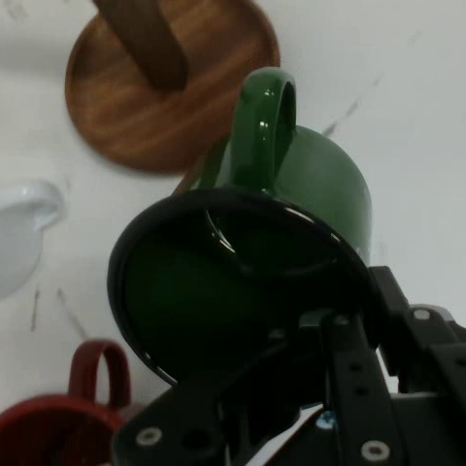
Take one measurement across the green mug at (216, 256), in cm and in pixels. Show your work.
Real size ≈ 10.1 cm
Edges: (120, 327), (350, 159)
Size in the image = √((350 − 120)² + (327 − 159)²) = 285 px
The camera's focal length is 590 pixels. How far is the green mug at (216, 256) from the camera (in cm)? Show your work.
Distance from the camera = focal length × real size ÷ size in the image = 590 × 10.1 ÷ 285 = 20.9 cm
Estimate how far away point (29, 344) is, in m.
0.370
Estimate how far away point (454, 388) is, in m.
0.109
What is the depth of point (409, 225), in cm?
36.6
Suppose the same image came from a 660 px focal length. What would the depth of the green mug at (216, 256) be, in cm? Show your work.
Distance from the camera = focal length × real size ÷ size in the image = 660 × 10.1 ÷ 285 = 23.4 cm
